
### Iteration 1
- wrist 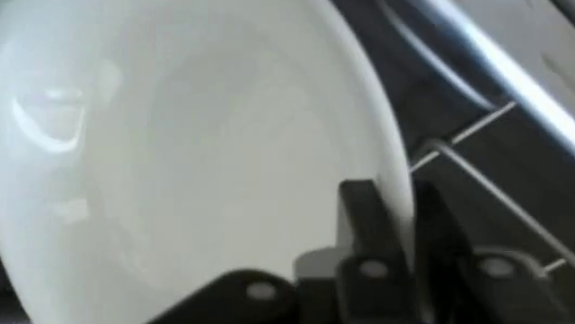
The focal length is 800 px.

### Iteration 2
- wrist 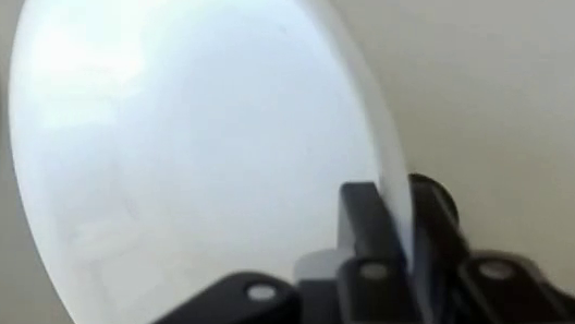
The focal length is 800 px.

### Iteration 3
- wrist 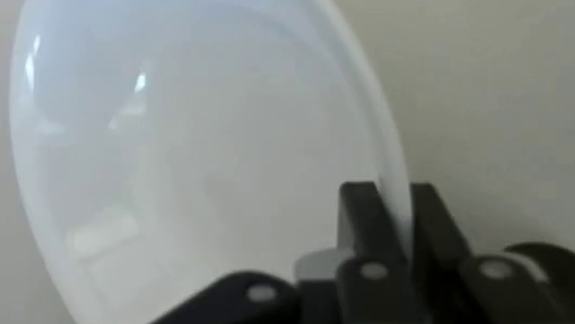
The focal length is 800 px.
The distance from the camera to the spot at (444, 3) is 7 inches.
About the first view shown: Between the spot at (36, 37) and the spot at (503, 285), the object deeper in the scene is the spot at (36, 37).
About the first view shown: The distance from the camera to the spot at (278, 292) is 5 inches.
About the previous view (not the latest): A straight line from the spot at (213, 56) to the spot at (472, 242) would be 6 inches long.
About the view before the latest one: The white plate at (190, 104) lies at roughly 9 inches from the camera.
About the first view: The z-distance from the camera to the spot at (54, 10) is 8 inches.
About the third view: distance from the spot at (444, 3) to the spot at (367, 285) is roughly 3 inches
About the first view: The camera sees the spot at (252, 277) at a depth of 5 inches.
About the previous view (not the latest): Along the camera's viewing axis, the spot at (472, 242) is 12 inches out.
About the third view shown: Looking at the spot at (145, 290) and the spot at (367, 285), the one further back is the spot at (145, 290).
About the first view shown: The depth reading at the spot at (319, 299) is 5 inches.
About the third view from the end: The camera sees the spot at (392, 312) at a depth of 5 inches.
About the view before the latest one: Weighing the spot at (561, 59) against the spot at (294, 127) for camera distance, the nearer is the spot at (294, 127).
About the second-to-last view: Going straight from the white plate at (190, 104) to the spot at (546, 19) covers 5 inches.
